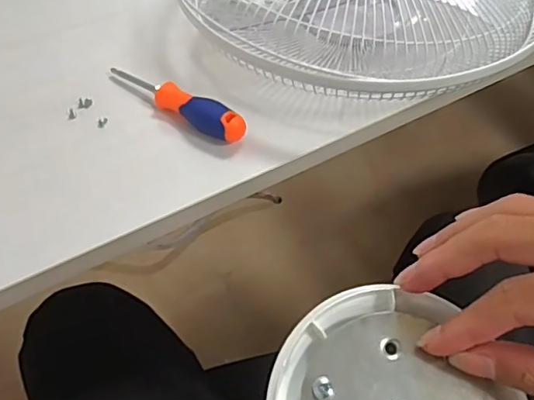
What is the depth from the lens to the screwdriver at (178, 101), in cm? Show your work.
Opposite edges: (110, 72), (246, 130)
Physical span parallel to the image plane ≈ 15.2 cm
Apparent span = √((246 − 110)² + (130 − 72)²) = 148 px
Focal length ≈ 540 px
Distance from the camera = focal length × physical span / apparent span = 540 × 15.2 / 148 = 55.5 cm
